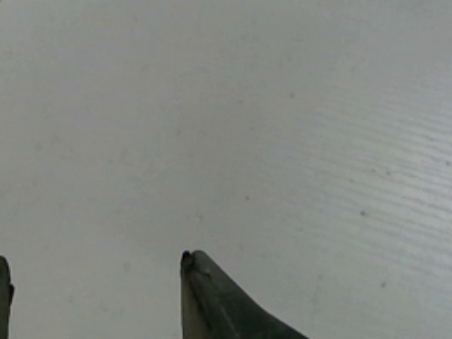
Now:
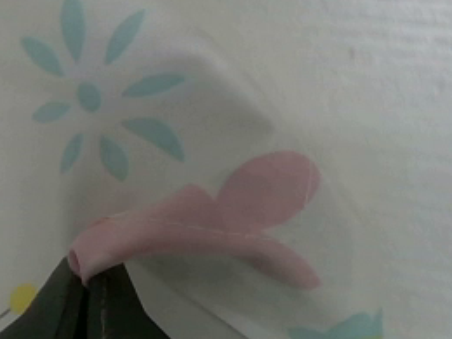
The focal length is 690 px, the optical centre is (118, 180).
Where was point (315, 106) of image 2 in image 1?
[367, 12]
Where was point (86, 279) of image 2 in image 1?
on the gripper
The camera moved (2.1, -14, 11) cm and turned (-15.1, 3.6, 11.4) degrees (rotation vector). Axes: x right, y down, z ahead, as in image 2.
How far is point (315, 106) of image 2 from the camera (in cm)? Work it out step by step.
Match in image 1: (367, 12)
Lens distortion: small
Without the rotation = (367, 12) rotated by (15.1, -3.6, -11.4) degrees = (284, -241)
Shift in y = -241 - 106 = -347 px
Pixels from centre = -241 - 180 = -421 px
Depth = (focal length * move down - pixels from centre * move ahead) / shift = (690 * (-14) - (-421) * 11) / (-347) = (-9660 - (-4631)) / (-347) = -5029 / (-347) = 14.5 cm
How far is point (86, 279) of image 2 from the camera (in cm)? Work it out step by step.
Match in image 1: it moves with the camera, so can't triangulate
Depth: about 12.7 cm
